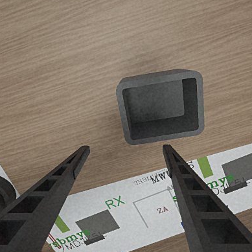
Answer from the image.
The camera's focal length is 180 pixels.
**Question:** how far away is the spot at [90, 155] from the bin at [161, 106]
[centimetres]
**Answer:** about 15.7 cm

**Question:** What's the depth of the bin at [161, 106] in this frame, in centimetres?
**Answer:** about 29.4 cm

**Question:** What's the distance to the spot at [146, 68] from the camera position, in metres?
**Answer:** about 0.277 m

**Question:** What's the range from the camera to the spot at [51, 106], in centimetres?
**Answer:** about 30.3 cm

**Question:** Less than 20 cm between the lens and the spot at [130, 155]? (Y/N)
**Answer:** N

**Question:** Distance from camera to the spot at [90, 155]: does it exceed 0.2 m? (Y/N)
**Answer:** Y

